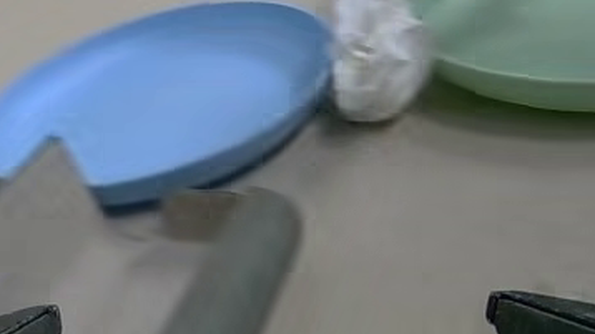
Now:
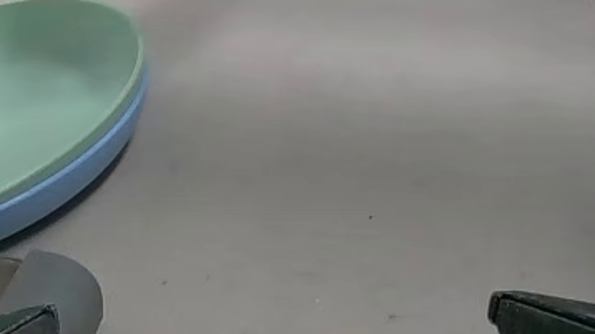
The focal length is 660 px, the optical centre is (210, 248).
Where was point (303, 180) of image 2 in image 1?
[478, 152]
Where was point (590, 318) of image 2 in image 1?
on the gripper
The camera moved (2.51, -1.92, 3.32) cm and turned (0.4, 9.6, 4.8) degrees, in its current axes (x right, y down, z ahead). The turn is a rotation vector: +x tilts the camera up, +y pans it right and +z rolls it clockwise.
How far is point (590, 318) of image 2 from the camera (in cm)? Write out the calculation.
In image 1: it moves with the camera, so can't triangulate
Depth by eye ≈ 8.0 cm
